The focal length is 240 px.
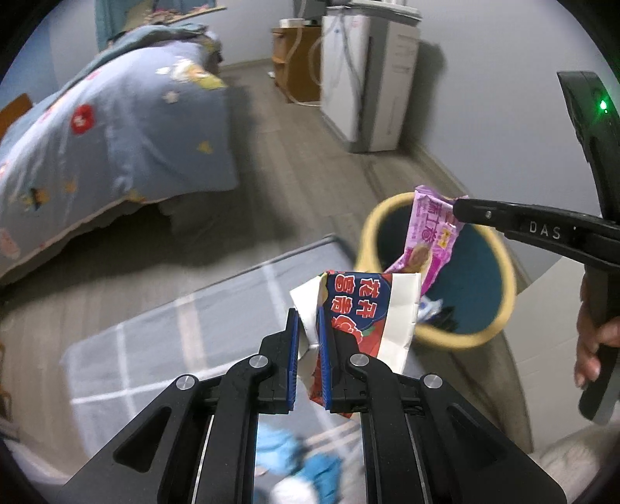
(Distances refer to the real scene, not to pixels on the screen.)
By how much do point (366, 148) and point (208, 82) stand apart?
0.692 metres

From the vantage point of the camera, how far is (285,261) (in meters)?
0.327

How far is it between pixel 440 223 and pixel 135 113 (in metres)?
0.555

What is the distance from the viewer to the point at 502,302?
26.4 cm

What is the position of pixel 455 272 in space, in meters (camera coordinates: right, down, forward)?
(0.293, 0.034, 0.420)

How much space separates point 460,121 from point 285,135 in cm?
73.1

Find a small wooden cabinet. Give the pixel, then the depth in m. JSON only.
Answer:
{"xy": [295, 57], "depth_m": 0.974}

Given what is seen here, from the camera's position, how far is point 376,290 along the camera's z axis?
13.2cm

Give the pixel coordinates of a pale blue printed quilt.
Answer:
(116,127)

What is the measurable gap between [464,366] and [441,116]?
2.647 feet

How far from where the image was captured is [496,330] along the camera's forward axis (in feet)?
0.761

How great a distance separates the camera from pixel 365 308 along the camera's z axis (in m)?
0.132

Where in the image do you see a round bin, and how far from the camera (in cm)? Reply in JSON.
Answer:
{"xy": [499, 322], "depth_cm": 23.8}

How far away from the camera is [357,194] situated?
0.752 meters

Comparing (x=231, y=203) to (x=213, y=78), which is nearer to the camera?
(x=213, y=78)

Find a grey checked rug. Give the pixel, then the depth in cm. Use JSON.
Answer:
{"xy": [155, 340], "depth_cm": 25.8}

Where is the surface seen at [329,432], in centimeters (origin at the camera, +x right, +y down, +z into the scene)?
(2.1, 19.4, 20.9)

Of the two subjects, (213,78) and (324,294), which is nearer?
(324,294)

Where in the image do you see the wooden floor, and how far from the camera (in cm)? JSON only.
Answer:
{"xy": [302, 163], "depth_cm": 84.6}

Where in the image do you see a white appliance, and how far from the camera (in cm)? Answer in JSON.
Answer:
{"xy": [368, 81], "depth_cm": 63.8}

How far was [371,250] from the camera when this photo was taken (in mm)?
299

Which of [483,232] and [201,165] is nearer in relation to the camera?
[483,232]

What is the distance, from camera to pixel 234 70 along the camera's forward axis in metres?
1.970
